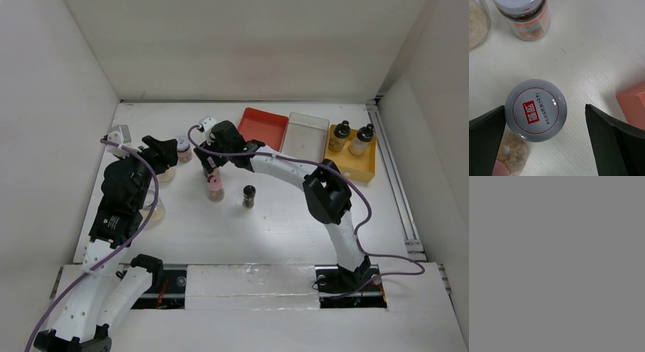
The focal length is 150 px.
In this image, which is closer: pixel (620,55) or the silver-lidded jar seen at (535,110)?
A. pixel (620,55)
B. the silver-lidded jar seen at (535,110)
B.
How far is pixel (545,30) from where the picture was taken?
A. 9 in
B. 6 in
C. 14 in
A.
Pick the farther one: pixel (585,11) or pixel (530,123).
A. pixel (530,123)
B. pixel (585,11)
B.
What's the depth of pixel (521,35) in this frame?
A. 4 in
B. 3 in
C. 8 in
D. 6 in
C.
